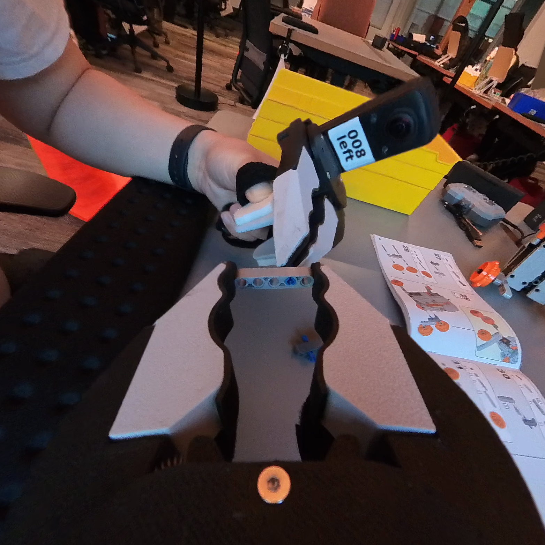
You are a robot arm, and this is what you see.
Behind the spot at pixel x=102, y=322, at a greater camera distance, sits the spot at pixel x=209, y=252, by one hundred three millimetres.
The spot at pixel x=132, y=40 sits two thousand nine hundred fifty-seven millimetres from the camera.
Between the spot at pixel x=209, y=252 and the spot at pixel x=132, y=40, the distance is three thousand seven hundred twenty-nine millimetres.
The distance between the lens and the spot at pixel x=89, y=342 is one hundred seventy-seven millimetres.
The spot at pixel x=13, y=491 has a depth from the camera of one hundred twenty-one millimetres.
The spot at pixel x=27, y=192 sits four hundred twenty millimetres from the camera.
